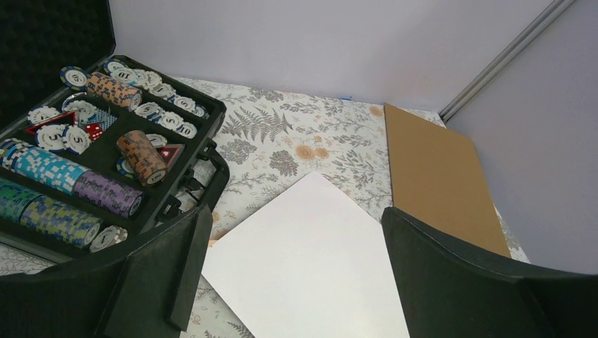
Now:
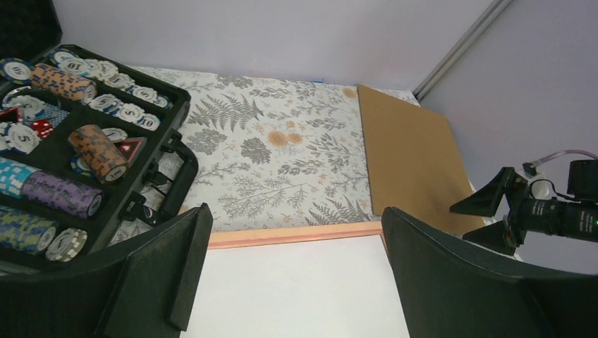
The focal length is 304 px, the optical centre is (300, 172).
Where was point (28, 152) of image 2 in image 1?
[80, 152]
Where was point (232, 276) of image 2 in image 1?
[256, 283]
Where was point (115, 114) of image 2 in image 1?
[157, 121]
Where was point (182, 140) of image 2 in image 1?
[217, 149]
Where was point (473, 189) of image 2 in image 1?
[498, 215]
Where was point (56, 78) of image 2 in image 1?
[109, 86]
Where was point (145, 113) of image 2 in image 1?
[184, 121]
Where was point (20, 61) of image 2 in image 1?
[79, 69]
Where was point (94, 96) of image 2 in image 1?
[139, 104]
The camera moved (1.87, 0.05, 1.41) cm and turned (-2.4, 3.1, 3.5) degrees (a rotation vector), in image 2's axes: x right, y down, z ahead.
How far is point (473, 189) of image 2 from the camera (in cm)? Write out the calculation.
Same point in image 1: (498, 215)
Lens distortion: small
With the camera's turn undone = (498, 215) rotated by (2.4, -3.1, -3.5) degrees = (476, 190)
Disparity in x = 476 - 473 = 3 px, too small to triangulate
Estimated depth: about 77.1 cm
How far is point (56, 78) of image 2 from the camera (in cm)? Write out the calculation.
Same point in image 1: (109, 86)
Lens distortion: small
With the camera's turn undone = (109, 86) rotated by (2.4, -3.1, -3.5) degrees = (77, 82)
Disparity in x = 77 - 56 = 21 px
Pixels from centre = 77 - 300 = -223 px
Depth = (focal length * move right - pixels from centre * move ahead) / disparity = (304 * 1.87 - (-223) * 1.41) / 21 = (568.48 - (-314.43)) / 21 = 882.91 / 21 = 42.0 cm
